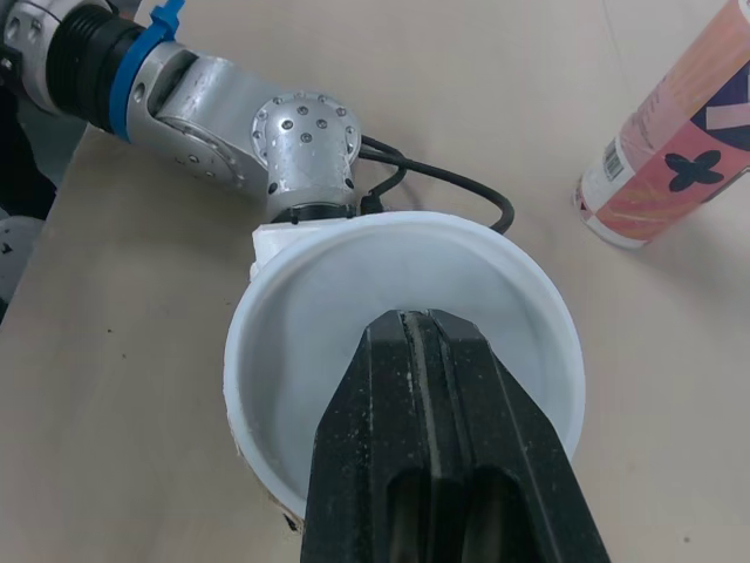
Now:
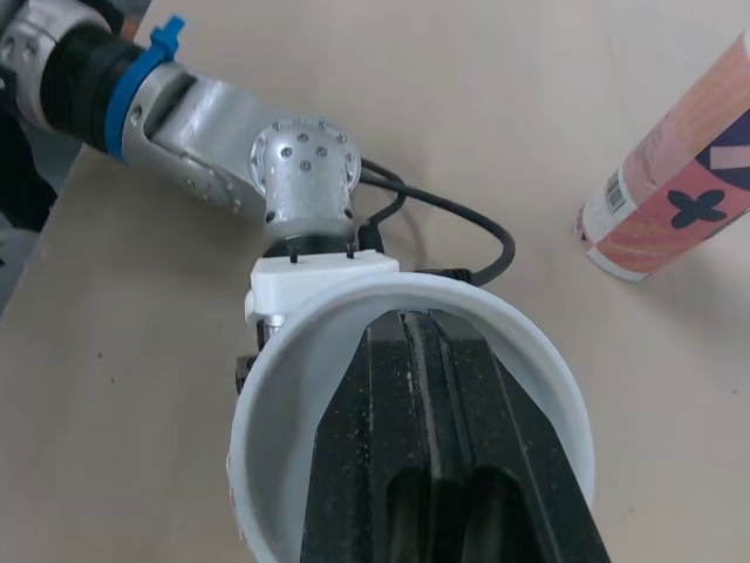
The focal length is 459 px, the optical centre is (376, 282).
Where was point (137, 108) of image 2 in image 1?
[140, 86]
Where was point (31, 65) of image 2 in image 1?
[36, 44]
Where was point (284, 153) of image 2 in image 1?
[285, 125]
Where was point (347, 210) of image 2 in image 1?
[348, 180]
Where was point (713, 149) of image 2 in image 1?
[708, 109]
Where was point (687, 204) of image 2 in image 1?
[684, 167]
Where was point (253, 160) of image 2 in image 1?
[255, 133]
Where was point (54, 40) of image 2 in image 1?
[58, 19]
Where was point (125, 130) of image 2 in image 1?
[129, 108]
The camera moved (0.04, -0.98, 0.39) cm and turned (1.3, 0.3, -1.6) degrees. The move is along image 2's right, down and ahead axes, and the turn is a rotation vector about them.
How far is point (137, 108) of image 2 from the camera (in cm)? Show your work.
In image 1: (140, 86)
Lens distortion: small
Corrected for the turn = (140, 86) rotated by (-1.3, -0.3, 1.6) degrees = (145, 91)
Disparity in y = 91 - 108 = -17 px
Pixels from centre = 91 - 282 = -191 px
Depth = (focal length · move down - pixels from centre · move ahead) / disparity = (459 · (-0.98) - (-191) · 0.39) / (-17) = (-449.82 - (-74.49)) / (-17) = -375.33 / (-17) = 22.1 cm
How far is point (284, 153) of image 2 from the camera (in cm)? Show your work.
In image 1: (285, 125)
Lens distortion: small
Corrected for the turn = (285, 125) rotated by (-1.3, -0.3, 1.6) degrees = (287, 134)
Disparity in y = 134 - 153 = -19 px
Pixels from centre = 134 - 282 = -148 px
Depth = (focal length · move down - pixels from centre · move ahead) / disparity = (459 · (-0.98) - (-148) · 0.39) / (-19) = (-449.82 - (-57.72)) / (-19) = -392.1 / (-19) = 20.6 cm
